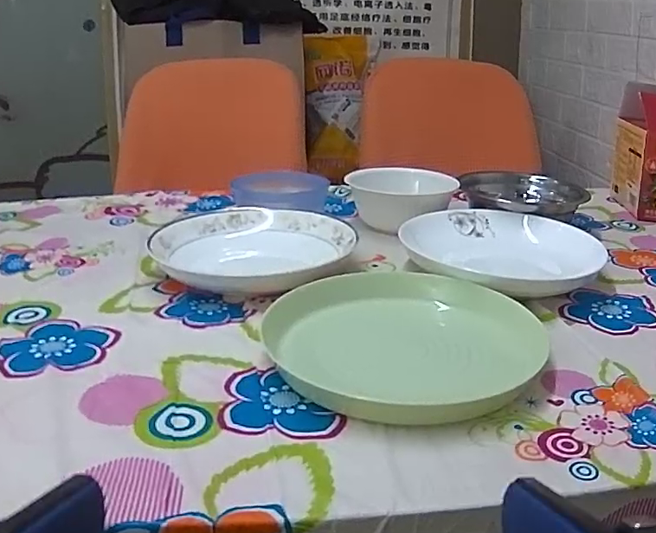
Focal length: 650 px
does the light green plate located at (x=410, y=345) sit further than 740 millimeters away from the lens
If something is missing from the image, reply "null".
no
Give me the direct distance from the spot at (x=596, y=414) to the spot at (x=88, y=208). In millimetres, please.
607 millimeters
What is the depth value of the spot at (x=372, y=422)? In millimetres, please.
335 millimeters
